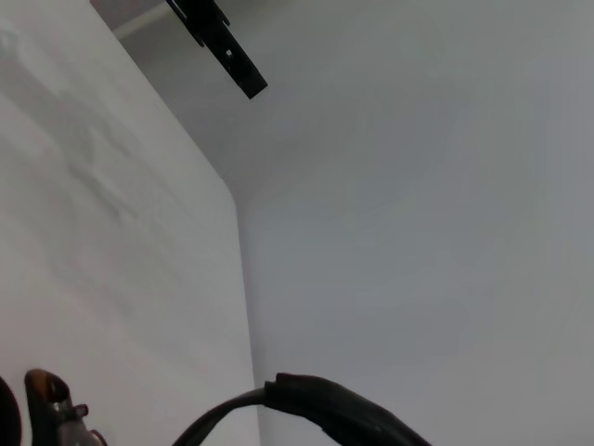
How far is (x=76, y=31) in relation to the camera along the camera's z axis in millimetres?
522

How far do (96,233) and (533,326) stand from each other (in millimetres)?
367

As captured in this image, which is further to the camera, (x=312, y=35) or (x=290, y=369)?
(x=312, y=35)

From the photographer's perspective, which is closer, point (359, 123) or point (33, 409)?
point (33, 409)

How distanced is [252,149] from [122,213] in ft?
1.373

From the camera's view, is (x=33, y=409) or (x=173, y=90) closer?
(x=33, y=409)

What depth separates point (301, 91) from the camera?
2.943 ft

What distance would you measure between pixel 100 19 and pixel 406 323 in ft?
1.444

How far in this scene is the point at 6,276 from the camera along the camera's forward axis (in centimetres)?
30.4

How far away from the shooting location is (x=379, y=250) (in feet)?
2.032

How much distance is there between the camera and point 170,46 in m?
1.244

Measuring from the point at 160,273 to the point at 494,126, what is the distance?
0.425 meters

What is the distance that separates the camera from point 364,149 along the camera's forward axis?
2.430 feet

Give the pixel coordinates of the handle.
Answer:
[325,413]

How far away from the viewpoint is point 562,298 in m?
0.496

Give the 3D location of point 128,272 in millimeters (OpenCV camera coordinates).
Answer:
(-131, 36, 424)

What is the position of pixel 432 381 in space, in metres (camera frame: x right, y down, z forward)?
(0.114, 0.139, 0.499)

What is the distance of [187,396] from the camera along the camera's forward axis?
0.430m
